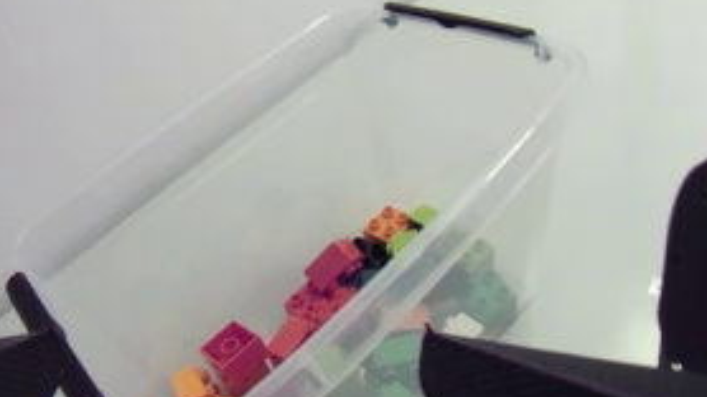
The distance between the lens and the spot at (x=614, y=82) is 55cm.
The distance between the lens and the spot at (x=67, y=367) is 19cm.
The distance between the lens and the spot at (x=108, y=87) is 52cm.
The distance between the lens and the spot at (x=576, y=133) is 50cm.
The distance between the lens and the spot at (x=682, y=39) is 58cm.
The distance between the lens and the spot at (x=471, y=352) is 10cm.
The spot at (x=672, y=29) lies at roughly 60cm from the camera.
